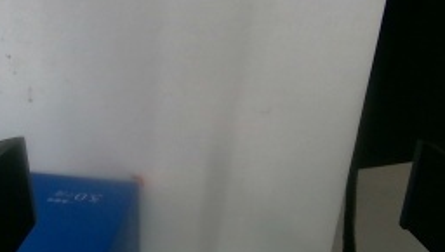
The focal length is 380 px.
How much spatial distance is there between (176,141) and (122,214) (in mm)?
62

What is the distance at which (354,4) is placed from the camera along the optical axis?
23.2cm

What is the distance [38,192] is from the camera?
238 mm

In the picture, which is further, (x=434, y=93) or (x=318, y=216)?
(x=434, y=93)

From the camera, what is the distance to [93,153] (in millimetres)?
261

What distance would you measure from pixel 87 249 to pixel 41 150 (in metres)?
0.102

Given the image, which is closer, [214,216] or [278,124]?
[278,124]

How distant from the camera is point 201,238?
0.934 feet

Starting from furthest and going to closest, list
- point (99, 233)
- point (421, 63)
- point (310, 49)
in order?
point (421, 63)
point (310, 49)
point (99, 233)

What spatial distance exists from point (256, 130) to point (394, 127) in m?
0.192

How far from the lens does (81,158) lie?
0.262 m

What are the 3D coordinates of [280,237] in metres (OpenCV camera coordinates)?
(0.042, 0.083, 0.284)

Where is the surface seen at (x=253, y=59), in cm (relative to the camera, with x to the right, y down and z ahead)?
(1.8, -4.1, 24.2)

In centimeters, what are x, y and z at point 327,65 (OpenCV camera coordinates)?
(6.4, -3.7, 24.3)

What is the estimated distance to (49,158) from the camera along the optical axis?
0.263 meters

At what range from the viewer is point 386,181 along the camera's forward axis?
1.007 m

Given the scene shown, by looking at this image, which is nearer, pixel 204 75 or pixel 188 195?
pixel 204 75

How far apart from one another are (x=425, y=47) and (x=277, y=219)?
212mm

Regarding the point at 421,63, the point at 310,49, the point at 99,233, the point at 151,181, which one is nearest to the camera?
the point at 99,233

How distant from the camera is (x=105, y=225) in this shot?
0.707 ft

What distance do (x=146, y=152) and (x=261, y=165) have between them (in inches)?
3.16

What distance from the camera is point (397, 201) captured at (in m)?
1.023
